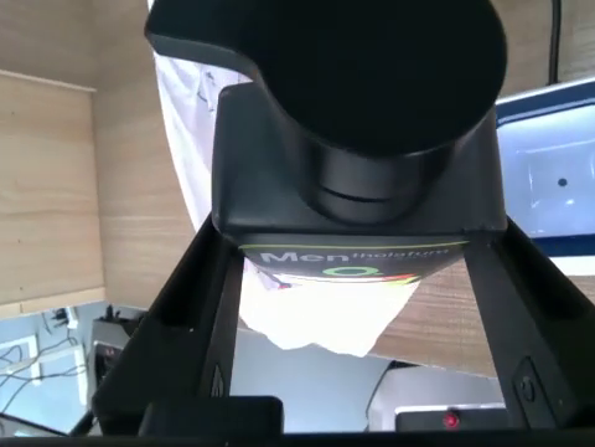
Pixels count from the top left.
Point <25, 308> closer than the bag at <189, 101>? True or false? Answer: false
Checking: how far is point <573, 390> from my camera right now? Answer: ~6.4 cm
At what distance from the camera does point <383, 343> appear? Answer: ~35.5 cm
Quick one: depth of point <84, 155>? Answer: ~64.6 cm
